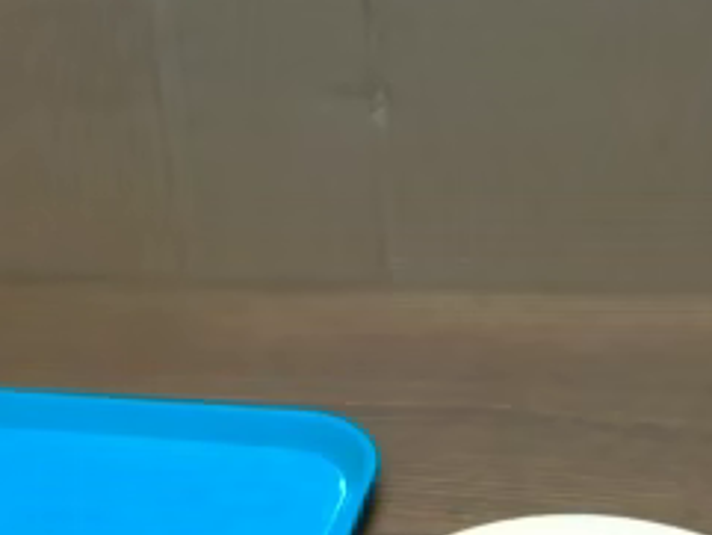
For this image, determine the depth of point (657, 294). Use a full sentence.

The distance between the lens and point (657, 294) is 0.612 m.

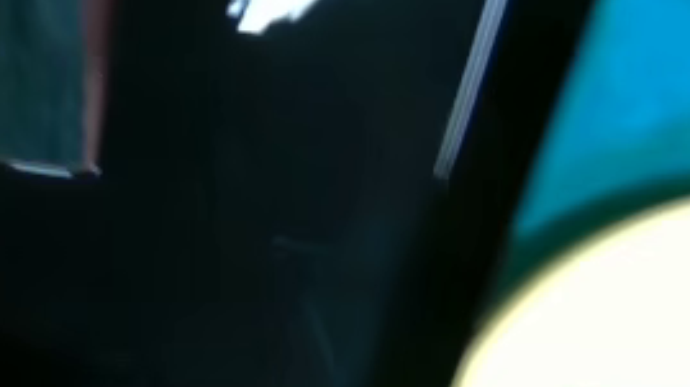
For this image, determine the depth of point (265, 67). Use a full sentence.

The distance between the lens and point (265, 67) is 0.232 m.

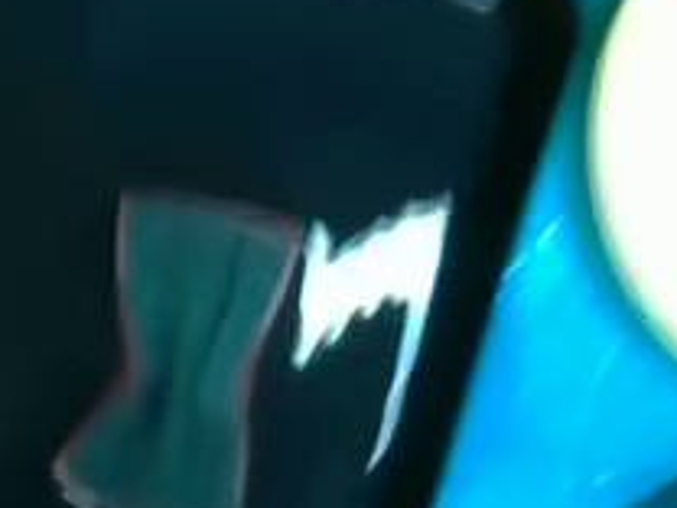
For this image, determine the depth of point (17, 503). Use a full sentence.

The distance between the lens and point (17, 503) is 0.314 m.

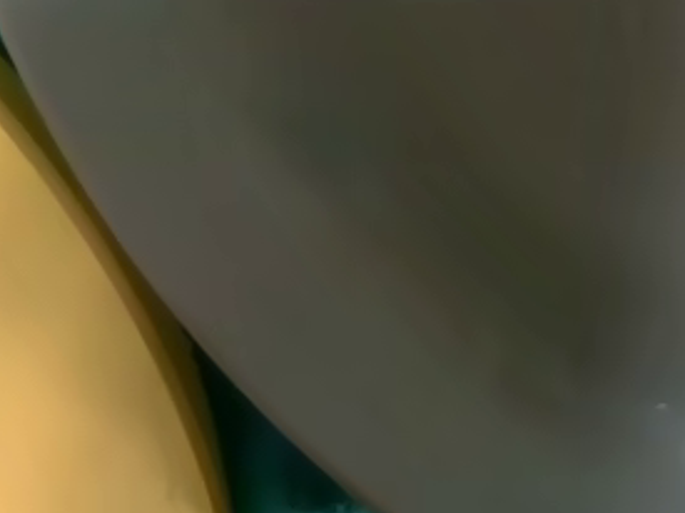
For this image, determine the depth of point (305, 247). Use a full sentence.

The distance between the lens and point (305, 247) is 0.093 m.

